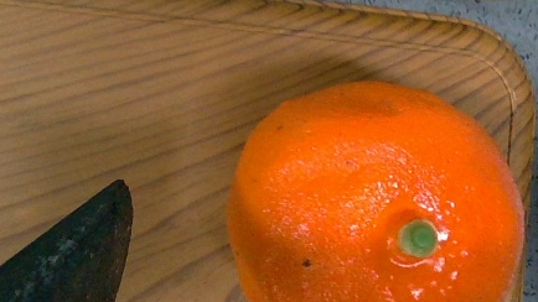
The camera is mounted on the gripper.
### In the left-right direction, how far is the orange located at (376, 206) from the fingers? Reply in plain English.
My estimate is 0.7 cm right.

